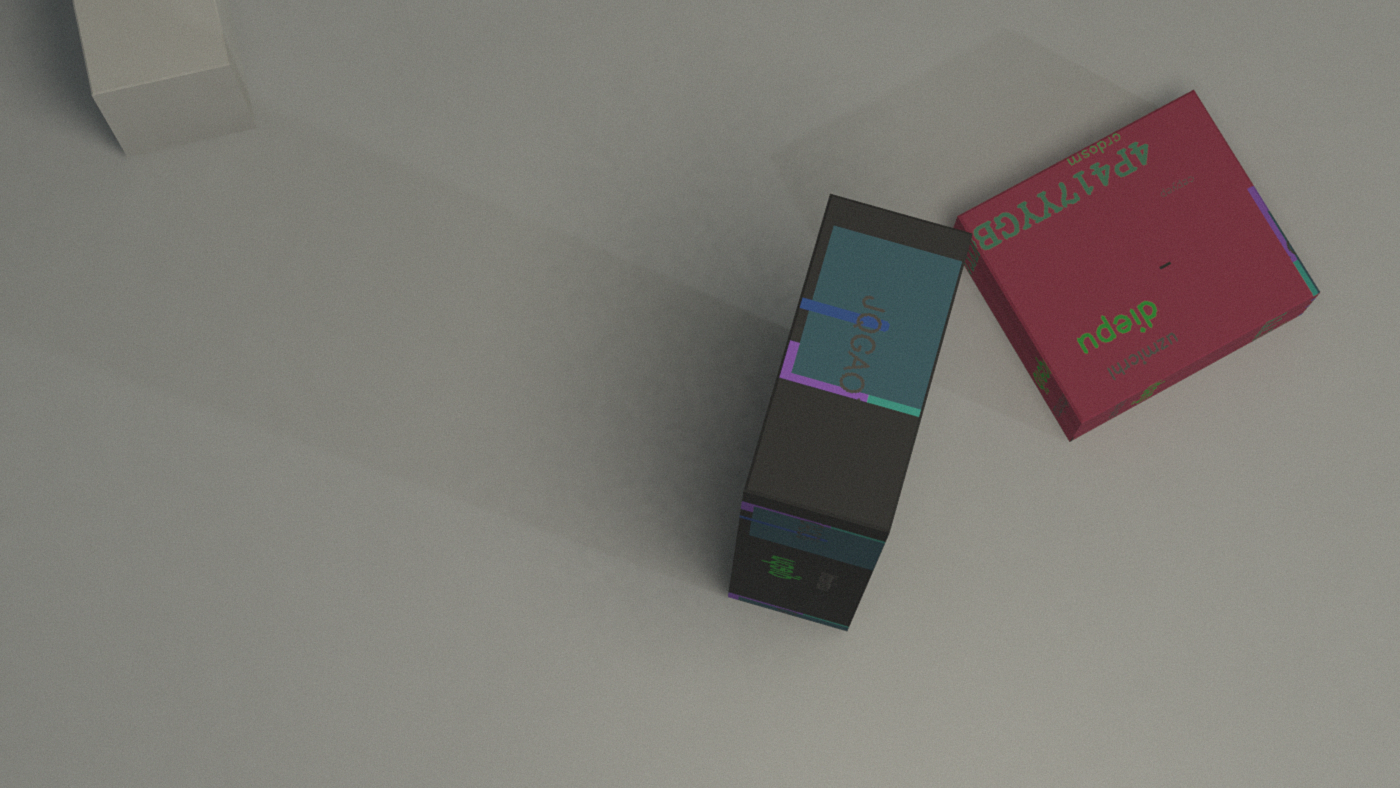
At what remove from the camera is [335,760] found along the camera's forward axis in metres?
0.894

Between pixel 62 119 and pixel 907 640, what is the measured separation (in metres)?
0.324

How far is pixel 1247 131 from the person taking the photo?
0.946 metres

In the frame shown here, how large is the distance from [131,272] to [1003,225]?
282mm

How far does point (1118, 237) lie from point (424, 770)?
27.5cm

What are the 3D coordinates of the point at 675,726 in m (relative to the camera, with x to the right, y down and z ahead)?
(-0.008, 0.104, 0.898)

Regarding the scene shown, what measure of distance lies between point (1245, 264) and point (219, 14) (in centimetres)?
33.1

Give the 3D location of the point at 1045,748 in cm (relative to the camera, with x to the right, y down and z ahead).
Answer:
(10.8, 11.1, 89.8)

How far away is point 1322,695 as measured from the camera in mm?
903

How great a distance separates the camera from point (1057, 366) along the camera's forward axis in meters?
0.897

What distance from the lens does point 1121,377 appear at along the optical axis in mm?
896

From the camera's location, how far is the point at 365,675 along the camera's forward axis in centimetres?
90.0

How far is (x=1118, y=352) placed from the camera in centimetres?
89.8

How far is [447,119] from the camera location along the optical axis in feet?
3.094

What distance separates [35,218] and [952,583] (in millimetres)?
320

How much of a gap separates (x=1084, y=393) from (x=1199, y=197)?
75 millimetres

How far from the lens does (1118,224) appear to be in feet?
2.978

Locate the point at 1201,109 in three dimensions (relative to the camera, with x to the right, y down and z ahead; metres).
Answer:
(0.161, -0.091, 0.917)
